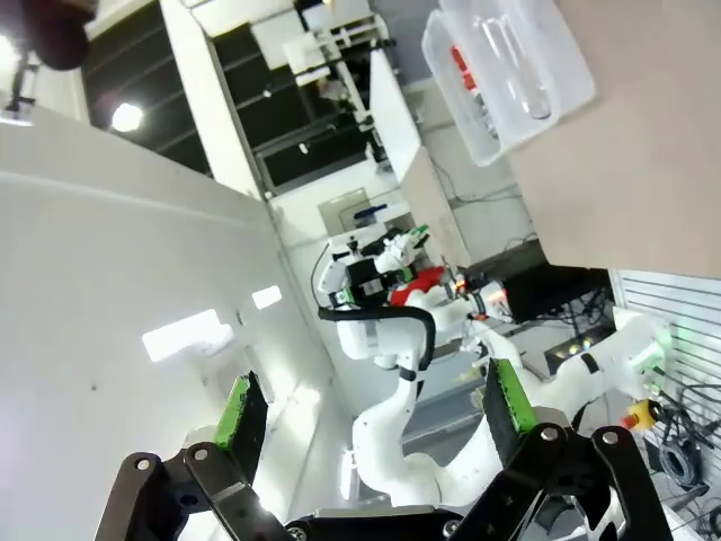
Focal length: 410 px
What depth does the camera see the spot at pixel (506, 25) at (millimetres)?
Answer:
645 millimetres
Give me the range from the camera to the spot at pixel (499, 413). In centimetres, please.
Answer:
11.6 centimetres
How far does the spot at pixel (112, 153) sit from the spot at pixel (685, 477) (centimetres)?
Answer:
295.5 centimetres
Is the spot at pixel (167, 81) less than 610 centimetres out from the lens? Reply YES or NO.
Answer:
YES
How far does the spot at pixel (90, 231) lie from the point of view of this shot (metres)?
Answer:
1.749 metres
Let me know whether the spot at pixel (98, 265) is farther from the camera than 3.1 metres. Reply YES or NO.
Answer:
NO
